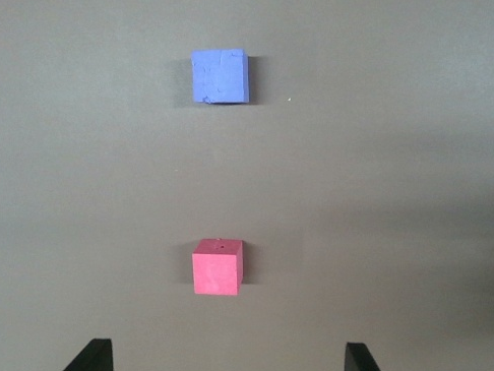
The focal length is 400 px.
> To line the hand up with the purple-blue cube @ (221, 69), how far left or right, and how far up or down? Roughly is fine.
left by 3 centimeters, up by 21 centimeters
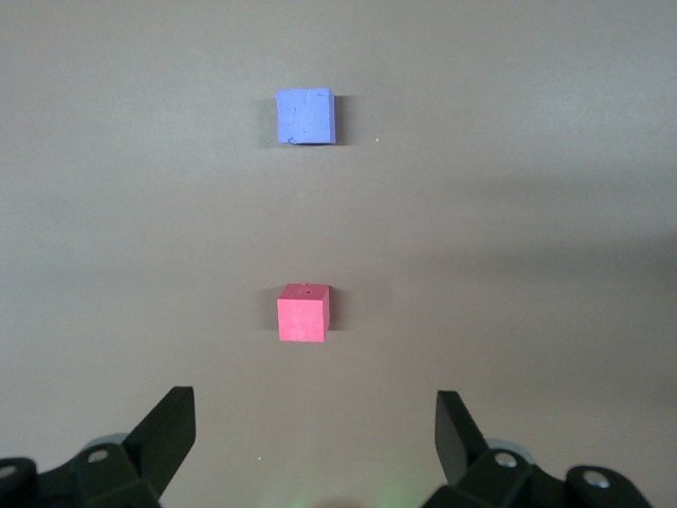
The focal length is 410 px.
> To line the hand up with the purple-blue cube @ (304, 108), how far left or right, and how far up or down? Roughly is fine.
left by 3 centimeters, up by 20 centimeters
